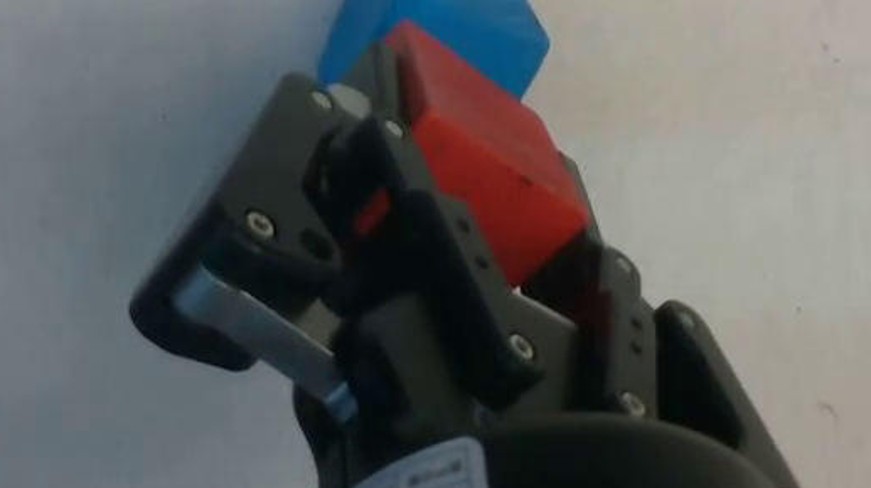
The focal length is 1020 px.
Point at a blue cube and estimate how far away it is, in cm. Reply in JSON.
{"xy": [475, 9], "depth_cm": 28.4}
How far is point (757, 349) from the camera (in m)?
0.429
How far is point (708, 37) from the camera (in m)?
0.344
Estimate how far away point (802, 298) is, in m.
0.414
